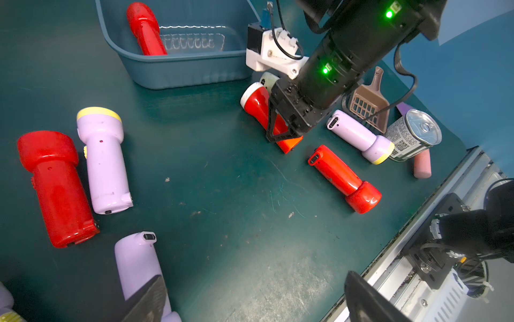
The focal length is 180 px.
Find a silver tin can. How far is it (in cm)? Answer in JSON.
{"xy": [415, 132], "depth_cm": 30.8}
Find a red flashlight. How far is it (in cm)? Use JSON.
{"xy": [363, 197], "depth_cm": 26.9}
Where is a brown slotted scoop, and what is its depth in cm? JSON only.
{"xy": [368, 101], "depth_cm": 39.2}
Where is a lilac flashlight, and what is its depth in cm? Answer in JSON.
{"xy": [99, 123], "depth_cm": 20.8}
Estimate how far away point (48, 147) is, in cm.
18.9
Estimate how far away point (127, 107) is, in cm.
26.7
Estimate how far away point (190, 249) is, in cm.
22.5
